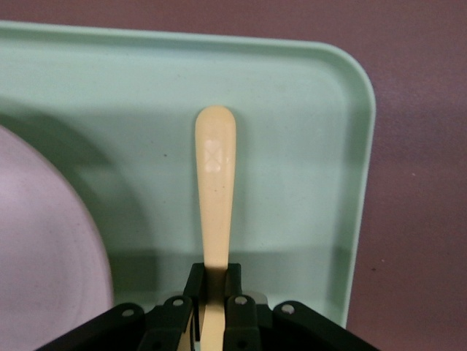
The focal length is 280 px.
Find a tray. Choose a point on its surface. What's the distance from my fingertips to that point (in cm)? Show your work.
Where the fingertips would meet: pixel (216, 279), depth ≈ 16.4 cm
Tray: pixel (107, 102), depth ≈ 14.7 cm
Forward = object depth - fingertip depth = 14.7 - 16.4 = -1.7 cm
Right of the fingertips ≈ -5.6 cm
Down from the fingertips ≈ -9.9 cm
Distance = √(forward² + right² + down²) = √((-1.7)² + (-5.6)² + (-9.9)²) = 11.5 cm
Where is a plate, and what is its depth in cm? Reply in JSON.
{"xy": [55, 287], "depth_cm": 16.3}
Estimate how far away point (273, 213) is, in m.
0.160
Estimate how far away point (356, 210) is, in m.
0.154
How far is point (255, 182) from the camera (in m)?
0.157
